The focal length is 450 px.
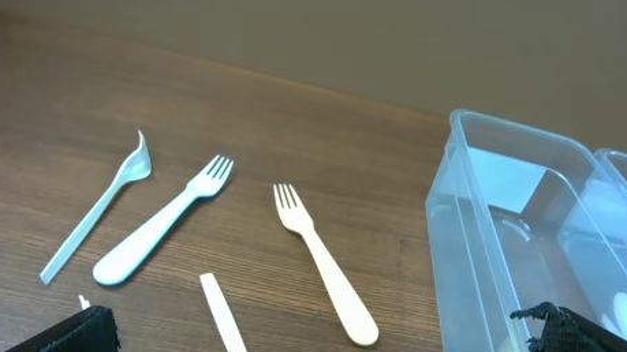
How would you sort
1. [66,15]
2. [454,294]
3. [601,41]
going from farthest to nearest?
1. [66,15]
2. [601,41]
3. [454,294]

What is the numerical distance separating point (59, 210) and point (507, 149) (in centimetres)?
38.1

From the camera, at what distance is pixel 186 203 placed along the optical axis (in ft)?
1.18

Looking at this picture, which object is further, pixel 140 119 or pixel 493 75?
pixel 493 75

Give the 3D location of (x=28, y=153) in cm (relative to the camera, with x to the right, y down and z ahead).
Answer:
(-23.8, -1.9, 37.9)

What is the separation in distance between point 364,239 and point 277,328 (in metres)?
0.12

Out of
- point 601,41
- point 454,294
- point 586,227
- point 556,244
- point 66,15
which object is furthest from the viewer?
point 66,15

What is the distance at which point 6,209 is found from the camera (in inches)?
12.81

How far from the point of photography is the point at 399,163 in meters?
0.50

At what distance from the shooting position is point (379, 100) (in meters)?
0.62

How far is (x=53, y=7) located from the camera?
601 millimetres

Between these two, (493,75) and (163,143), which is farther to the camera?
(493,75)

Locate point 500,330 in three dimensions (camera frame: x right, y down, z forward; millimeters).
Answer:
(94, 78, 218)

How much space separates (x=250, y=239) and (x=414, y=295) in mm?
134

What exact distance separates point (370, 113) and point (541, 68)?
0.773 ft

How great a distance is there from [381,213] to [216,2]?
0.36m

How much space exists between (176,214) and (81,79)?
9.88 inches

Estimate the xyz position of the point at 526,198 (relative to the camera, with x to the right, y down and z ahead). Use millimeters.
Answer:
(215, 23, 436)

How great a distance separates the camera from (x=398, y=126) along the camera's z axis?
1.872ft

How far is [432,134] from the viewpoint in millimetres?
573

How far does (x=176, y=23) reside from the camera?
1.954ft

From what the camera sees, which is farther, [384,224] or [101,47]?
[101,47]

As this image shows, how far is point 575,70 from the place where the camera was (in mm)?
569
